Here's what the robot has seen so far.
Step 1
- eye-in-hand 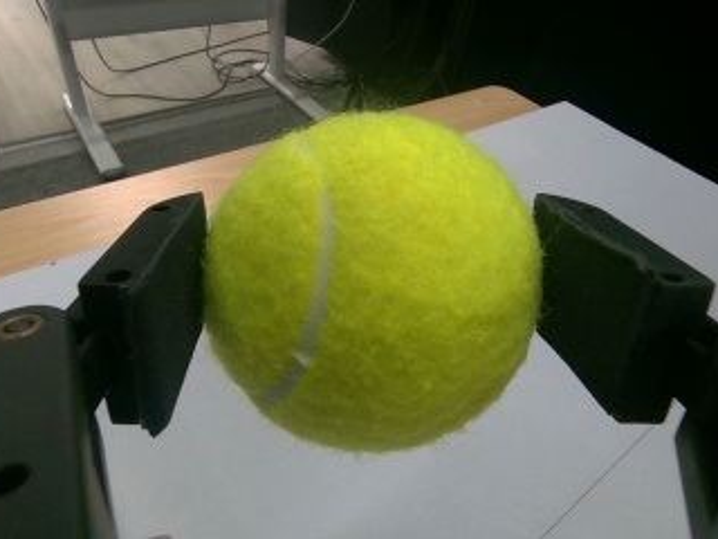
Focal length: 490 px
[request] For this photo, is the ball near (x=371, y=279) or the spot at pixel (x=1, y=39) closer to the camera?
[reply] the ball near (x=371, y=279)
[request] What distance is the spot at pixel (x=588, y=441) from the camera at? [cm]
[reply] ~28.6 centimetres
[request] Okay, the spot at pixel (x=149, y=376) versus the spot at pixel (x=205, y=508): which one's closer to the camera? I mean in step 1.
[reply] the spot at pixel (x=149, y=376)
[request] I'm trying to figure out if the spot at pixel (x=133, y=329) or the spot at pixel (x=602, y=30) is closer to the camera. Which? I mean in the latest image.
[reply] the spot at pixel (x=133, y=329)
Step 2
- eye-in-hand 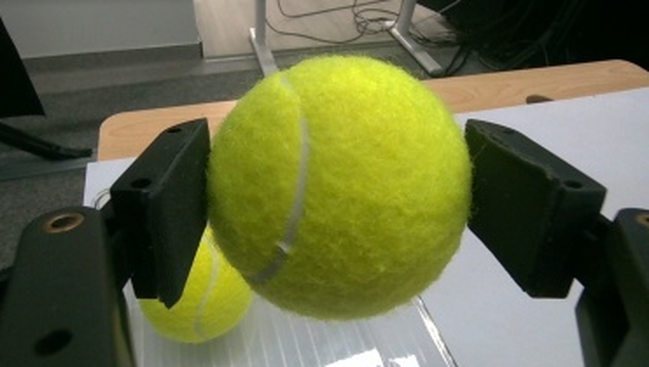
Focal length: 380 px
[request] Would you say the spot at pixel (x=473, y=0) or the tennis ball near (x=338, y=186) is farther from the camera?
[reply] the spot at pixel (x=473, y=0)
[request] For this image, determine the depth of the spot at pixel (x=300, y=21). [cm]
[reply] ~206.8 centimetres
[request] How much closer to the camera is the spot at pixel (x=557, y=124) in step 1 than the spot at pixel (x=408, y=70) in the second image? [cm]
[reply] 126.0 centimetres
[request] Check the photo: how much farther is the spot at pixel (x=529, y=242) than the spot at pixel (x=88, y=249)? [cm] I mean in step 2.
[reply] ~2.2 centimetres
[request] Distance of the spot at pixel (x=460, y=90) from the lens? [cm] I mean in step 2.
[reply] ~52.3 centimetres
